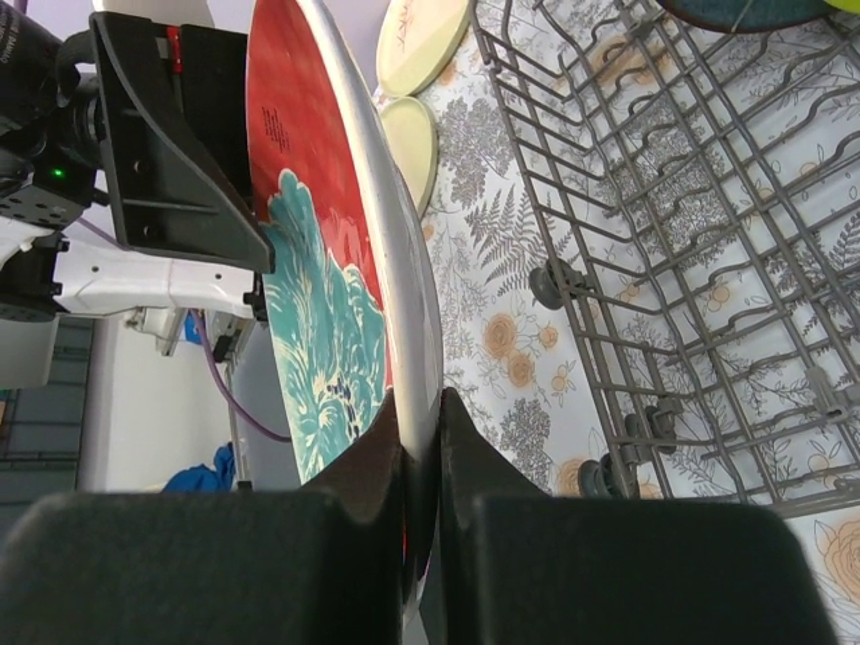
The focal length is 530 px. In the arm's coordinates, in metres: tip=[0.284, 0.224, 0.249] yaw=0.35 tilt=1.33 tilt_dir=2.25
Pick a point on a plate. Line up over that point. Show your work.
Plate: at (339, 214)
Where the gripper would land: (770, 439)
Gap right in the picture ≈ -0.030 m
Gap up in the picture ≈ 0.066 m
Picture right, in the arm's axes = (cos(yaw), sin(yaw)) = (cos(0.35), sin(0.35)) = (0.939, 0.343)
Picture up, in the arm's axes = (-sin(yaw), cos(yaw)) = (-0.343, 0.939)
Move = gap right × picture right + gap up × picture up = -0.030 × (0.939, 0.343) + 0.066 × (-0.343, 0.939) = (-0.051, 0.052) m
New position = tip + move = (0.284, 0.224) + (-0.051, 0.052) = (0.233, 0.276) m
Length of the move = √((-0.051)² + 0.052²) = 0.073 m
Lined up before the move (within 0.02 m)? 0.073 ≥ 0.02, so no
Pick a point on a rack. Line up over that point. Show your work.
Rack: at (694, 155)
Where the gripper would land: (770, 439)
Gap right in the picture ≈ -0.010 m
Gap up in the picture ≈ 0.176 m
Picture right, in the arm's axes = (cos(yaw), sin(yaw)) = (cos(0.35), sin(0.35)) = (0.939, 0.343)
Picture up, in the arm's axes = (-sin(yaw), cos(yaw)) = (-0.343, 0.939)
Move = gap right × picture right + gap up × picture up = -0.010 × (0.939, 0.343) + 0.176 × (-0.343, 0.939) = (-0.070, 0.162) m
New position = tip + move = (0.284, 0.224) + (-0.070, 0.162) = (0.214, 0.386) m
Length of the move = √((-0.070)² + 0.162²) = 0.176 m
Lined up before the move (within 0.02 m)? 0.176 ≥ 0.02, so no
